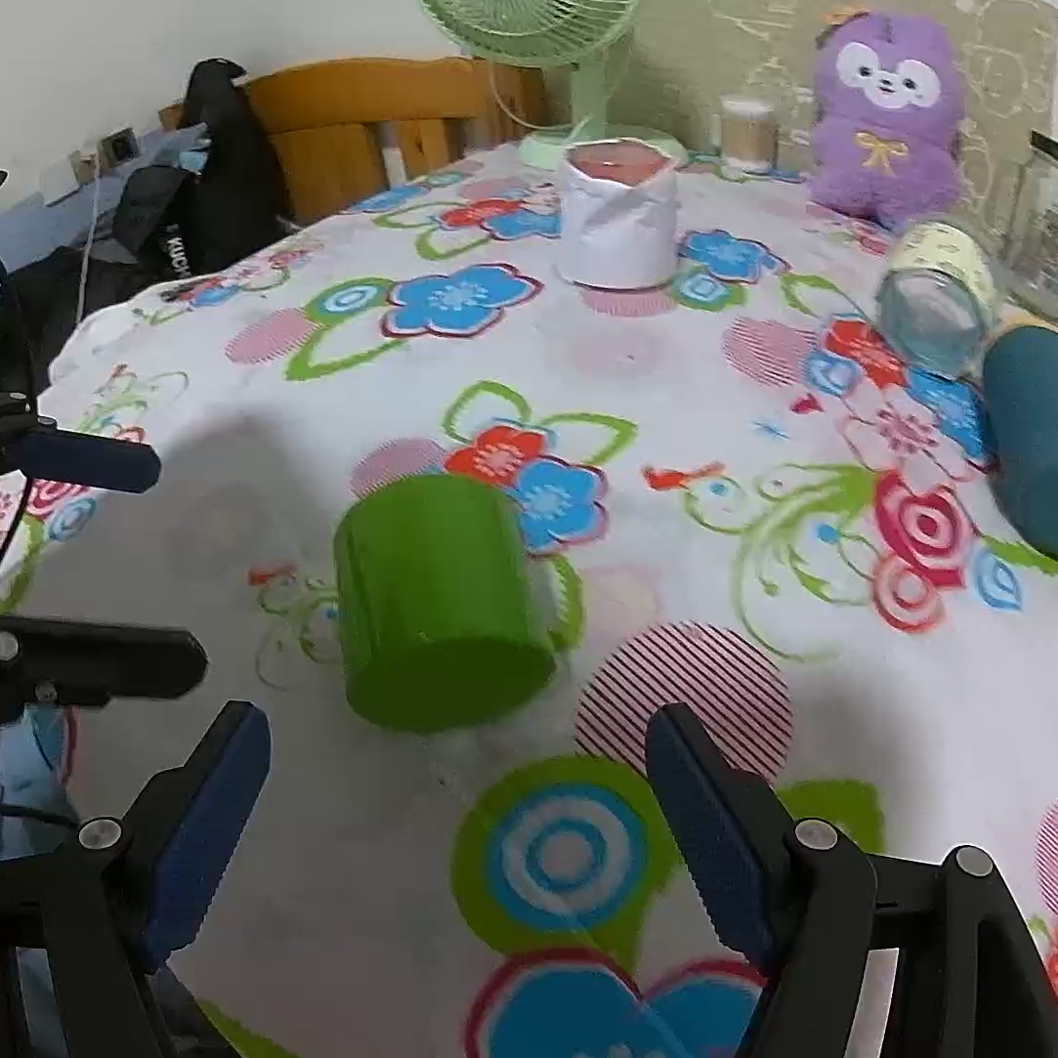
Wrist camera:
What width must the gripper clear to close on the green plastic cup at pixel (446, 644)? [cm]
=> Approximately 4.5cm.
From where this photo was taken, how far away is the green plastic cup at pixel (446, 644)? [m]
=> Approximately 0.121m.
